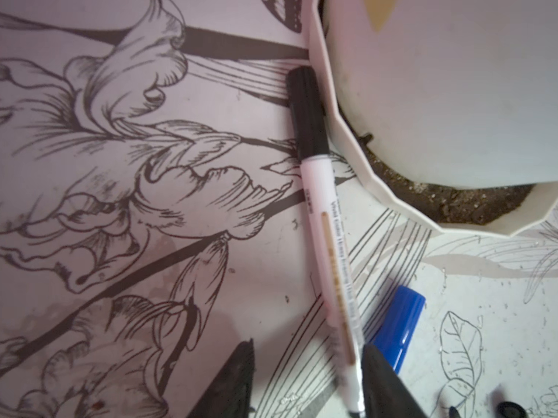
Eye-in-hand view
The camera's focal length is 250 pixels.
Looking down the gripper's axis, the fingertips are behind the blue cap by 1.4 cm.
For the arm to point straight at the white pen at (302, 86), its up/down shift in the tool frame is 8.6 cm up.
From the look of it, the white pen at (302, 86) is 10.2 cm from the camera.
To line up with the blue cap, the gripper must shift right.
